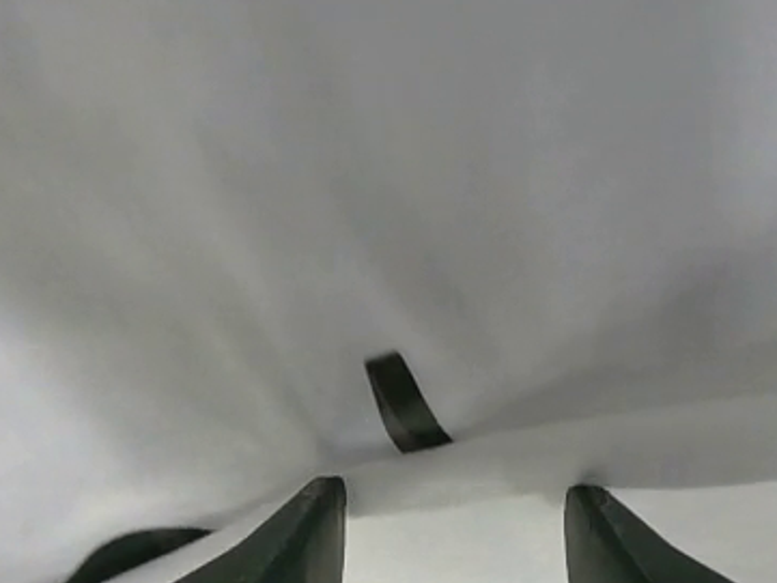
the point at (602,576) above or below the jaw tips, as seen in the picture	below
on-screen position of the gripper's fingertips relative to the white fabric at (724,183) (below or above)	below
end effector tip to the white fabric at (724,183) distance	69 mm
